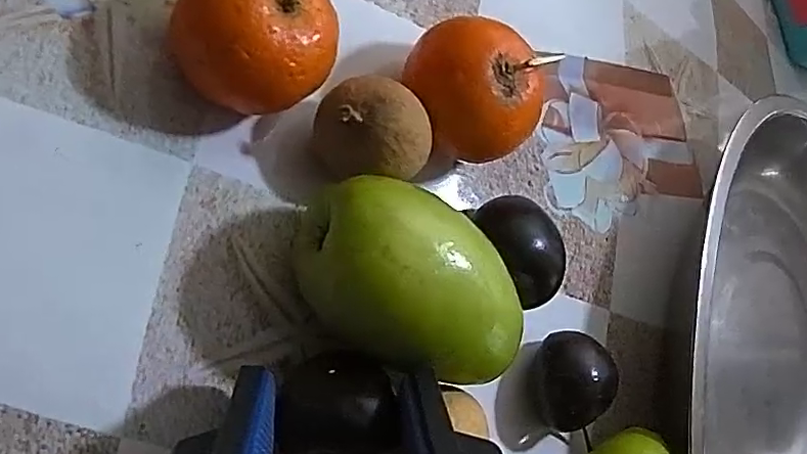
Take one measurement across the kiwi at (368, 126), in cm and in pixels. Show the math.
Actual size ≈ 2.6 cm
Opposite edges: (313, 126), (431, 128)
Size in pixels = √((431 - 313)² + (128 - 126)²) = 118 px
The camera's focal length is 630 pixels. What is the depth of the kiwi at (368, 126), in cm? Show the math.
Distance = focal length · actual size / size in pixels = 630 · 2.6 / 118 = 13.9 cm
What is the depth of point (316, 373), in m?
0.12
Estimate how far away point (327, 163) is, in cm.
14.4
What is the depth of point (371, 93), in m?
0.14
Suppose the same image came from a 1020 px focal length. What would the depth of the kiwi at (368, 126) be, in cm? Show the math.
Distance = focal length · actual size / size in pixels = 1020 · 2.6 / 118 = 22.5 cm
